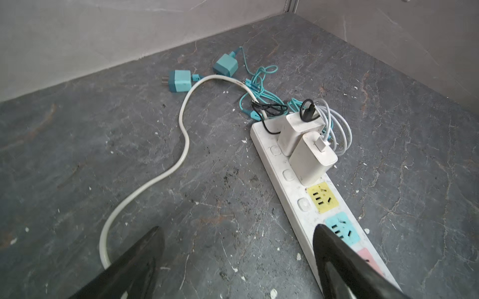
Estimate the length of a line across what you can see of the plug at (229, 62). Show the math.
Real span ~ 4.6 cm
Edges: (221, 56), (237, 68)
Span in the image = sqrt((237 - 221)**2 + (68 - 56)**2) = 20 px
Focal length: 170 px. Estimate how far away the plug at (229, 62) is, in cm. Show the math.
Depth = focal length * real span / span in the image = 170 * 4.6 / 20 = 39.1 cm
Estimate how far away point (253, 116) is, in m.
0.33
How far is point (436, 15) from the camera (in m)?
0.42
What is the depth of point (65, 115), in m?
0.31
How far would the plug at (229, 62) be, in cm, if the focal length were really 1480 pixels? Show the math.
Depth = focal length * real span / span in the image = 1480 * 4.6 / 20 = 340.4 cm
